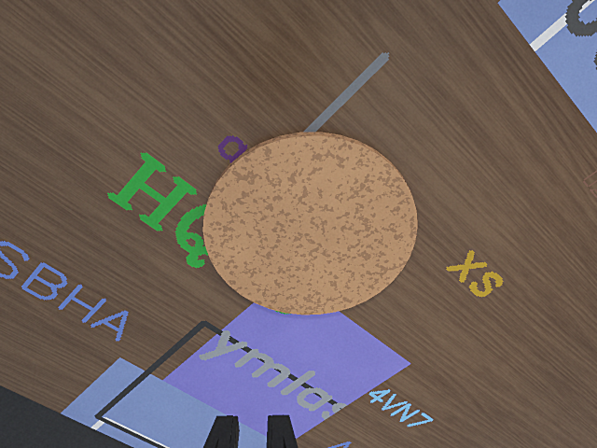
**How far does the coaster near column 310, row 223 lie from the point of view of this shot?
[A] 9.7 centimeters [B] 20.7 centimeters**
[B] 20.7 centimeters

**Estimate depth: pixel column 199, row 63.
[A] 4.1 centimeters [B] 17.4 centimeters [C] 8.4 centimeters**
[B] 17.4 centimeters

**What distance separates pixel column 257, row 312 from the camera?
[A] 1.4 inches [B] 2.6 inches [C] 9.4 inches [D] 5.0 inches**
[C] 9.4 inches

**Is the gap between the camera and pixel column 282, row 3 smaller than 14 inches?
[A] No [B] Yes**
[B] Yes

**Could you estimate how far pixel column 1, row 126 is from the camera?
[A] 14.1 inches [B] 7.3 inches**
[B] 7.3 inches

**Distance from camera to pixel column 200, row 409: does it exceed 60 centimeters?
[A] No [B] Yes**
[A] No

